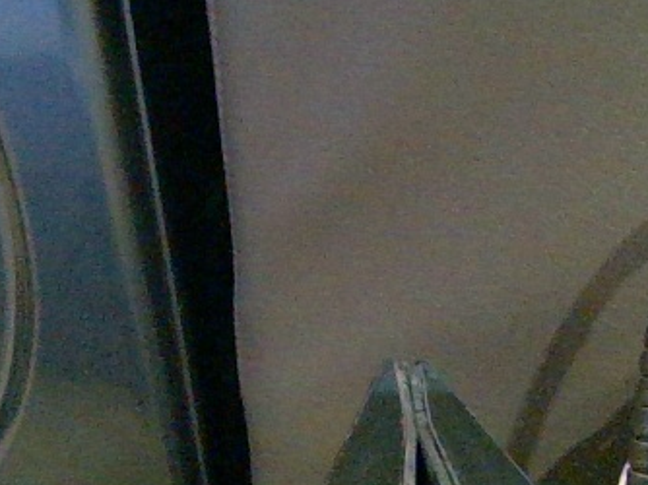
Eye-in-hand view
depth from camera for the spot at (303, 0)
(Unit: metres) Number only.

0.252

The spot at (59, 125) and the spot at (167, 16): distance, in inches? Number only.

2.1

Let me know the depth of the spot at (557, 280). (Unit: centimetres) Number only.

30.3

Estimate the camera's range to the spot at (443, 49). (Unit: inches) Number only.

10.1

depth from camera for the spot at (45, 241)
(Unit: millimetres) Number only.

295

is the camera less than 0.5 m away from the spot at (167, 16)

Yes.

